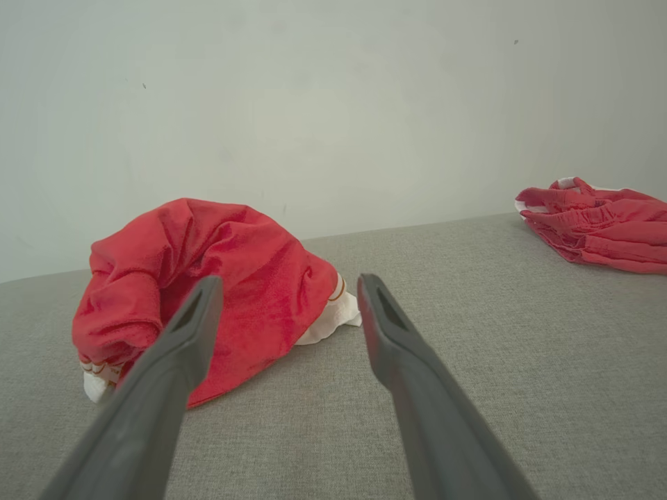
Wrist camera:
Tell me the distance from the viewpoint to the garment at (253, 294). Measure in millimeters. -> About 243 mm.
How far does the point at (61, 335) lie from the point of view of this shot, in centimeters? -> About 31.8 cm.
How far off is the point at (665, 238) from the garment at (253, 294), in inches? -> About 13.5 in.
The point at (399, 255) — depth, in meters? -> About 0.386 m.
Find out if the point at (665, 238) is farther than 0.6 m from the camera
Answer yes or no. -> No.
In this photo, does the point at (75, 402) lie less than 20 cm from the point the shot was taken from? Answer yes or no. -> No.
